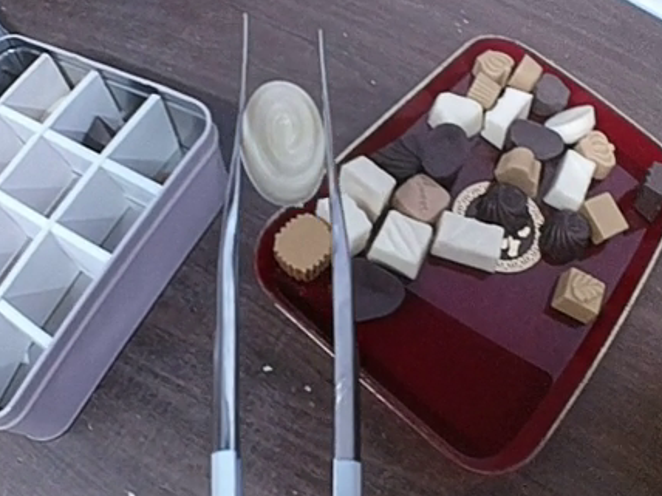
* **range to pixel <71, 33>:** 350 millimeters
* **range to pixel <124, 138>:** 242 millimeters
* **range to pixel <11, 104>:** 259 millimeters
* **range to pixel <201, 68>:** 329 millimeters
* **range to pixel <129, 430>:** 228 millimeters
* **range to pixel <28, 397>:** 184 millimeters
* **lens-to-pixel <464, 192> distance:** 287 millimeters
